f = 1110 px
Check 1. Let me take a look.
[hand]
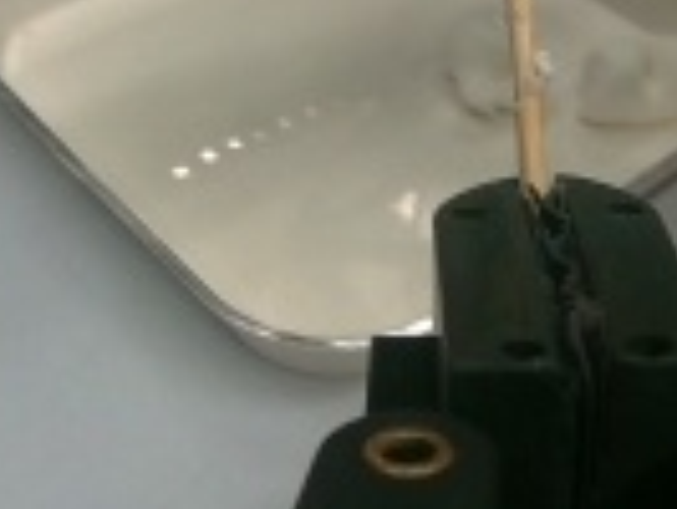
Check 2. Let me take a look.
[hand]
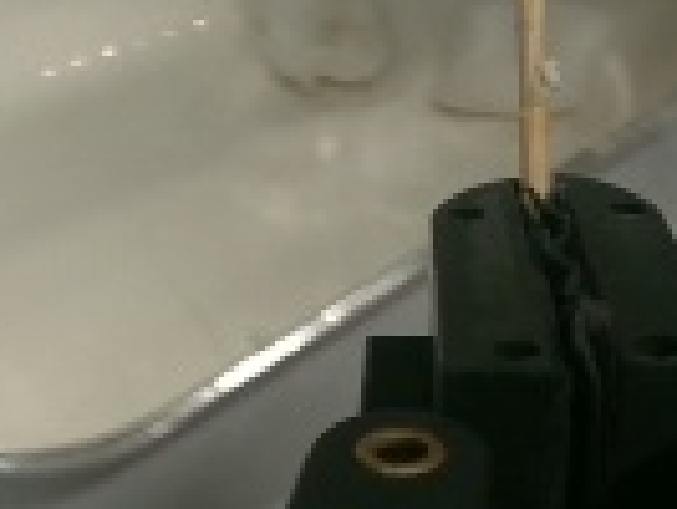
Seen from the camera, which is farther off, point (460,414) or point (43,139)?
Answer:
It's point (43,139).
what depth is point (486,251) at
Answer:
The depth is 9.1 cm.
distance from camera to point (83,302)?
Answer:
Approximately 15.7 cm.
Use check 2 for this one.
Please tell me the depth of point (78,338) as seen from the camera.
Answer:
Looks like 15.4 cm.
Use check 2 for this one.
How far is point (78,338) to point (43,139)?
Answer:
Approximately 3.7 cm.
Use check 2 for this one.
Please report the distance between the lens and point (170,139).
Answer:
It's 17.7 cm away.
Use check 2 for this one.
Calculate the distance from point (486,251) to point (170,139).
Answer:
Just about 9.6 cm.
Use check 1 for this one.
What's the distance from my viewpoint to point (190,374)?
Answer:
Somewhere near 20.9 cm.
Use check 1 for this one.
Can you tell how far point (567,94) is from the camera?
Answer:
25.8 cm from the camera.
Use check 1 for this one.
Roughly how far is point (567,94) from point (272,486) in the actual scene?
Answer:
Roughly 12.1 cm.
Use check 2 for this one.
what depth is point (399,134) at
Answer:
The depth is 18.3 cm.
